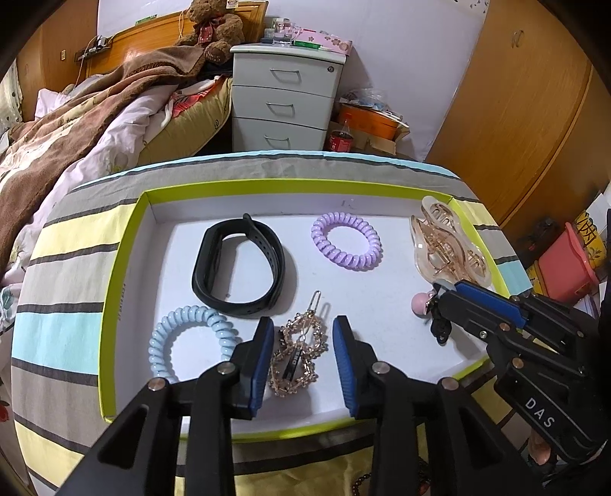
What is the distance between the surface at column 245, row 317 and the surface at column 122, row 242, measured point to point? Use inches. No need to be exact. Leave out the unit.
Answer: 4
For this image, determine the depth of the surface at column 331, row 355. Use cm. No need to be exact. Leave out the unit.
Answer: 13
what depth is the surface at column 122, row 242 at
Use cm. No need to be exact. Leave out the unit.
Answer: 11
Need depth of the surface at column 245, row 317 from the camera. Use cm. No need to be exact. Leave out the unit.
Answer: 13
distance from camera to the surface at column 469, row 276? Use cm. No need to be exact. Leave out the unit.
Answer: 14
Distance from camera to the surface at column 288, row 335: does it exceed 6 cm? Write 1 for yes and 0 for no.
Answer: 1
